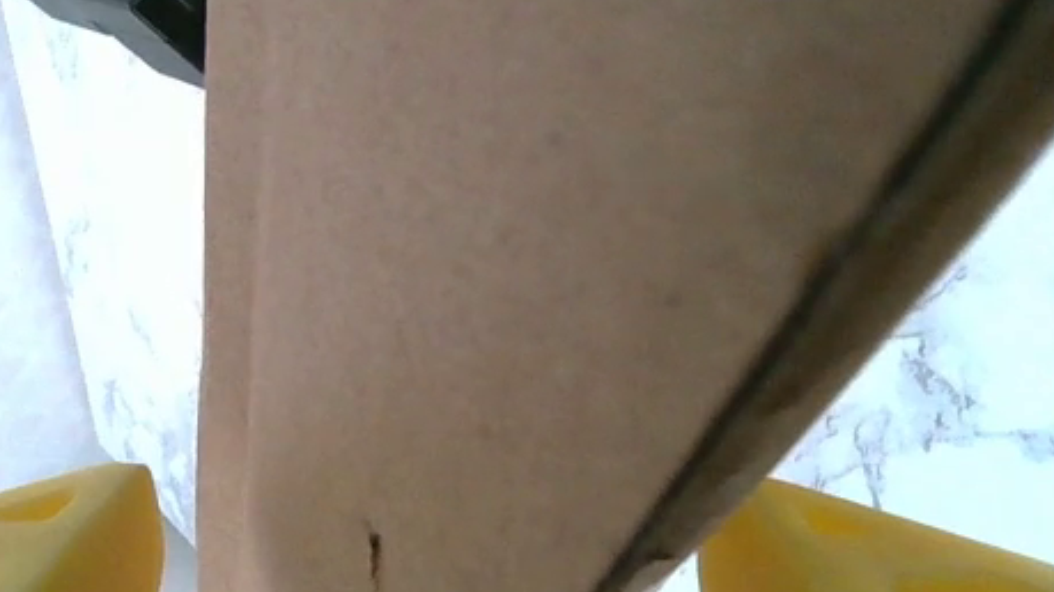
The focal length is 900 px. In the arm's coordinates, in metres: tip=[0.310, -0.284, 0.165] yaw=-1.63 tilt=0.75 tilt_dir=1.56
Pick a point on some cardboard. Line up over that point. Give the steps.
Cardboard: at (572, 219)
Going straight down, the gripper lands at: (925, 105)
Offset right in the picture ≈ 0.015 m (measured in the arm's xy plane; from this camera angle, the point appears left of the landing spot)
Offset up in the picture ≈ 0.043 m (measured in the arm's xy plane; from this camera angle, the point appears below the landing spot)
Picture right, in the arm's axes = (cos(yaw), sin(yaw)) = (cos(-1.63), sin(-1.63)) = (-0.059, -0.998)
Picture up, in the arm's axes = (-sin(yaw), cos(yaw)) = (0.998, -0.059)
Move = offset right × picture right + offset up × picture up = 0.015 × (-0.059, -0.998) + 0.043 × (0.998, -0.059) = (0.042, -0.018) m
New position = tip + move = (0.310, -0.284) + (0.042, -0.018) = (0.352, -0.302) m
Length of the move = √(0.042² + (-0.018)²) = 0.046 m
Lined up before the move (within 0.02 m)? 0.046 ≥ 0.02, so no
